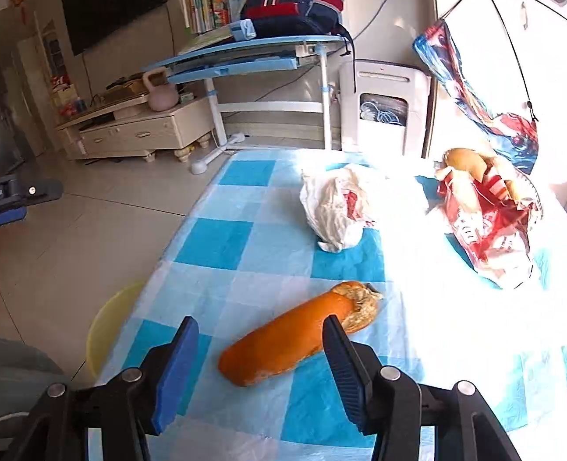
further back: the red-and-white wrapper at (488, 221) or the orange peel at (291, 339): the red-and-white wrapper
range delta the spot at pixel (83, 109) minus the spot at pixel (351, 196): 149cm
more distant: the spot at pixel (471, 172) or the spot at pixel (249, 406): the spot at pixel (471, 172)
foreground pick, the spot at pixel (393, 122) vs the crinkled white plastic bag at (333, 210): the crinkled white plastic bag at (333, 210)
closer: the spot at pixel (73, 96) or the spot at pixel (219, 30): the spot at pixel (219, 30)
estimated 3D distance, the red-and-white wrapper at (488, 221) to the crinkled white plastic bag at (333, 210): 14cm
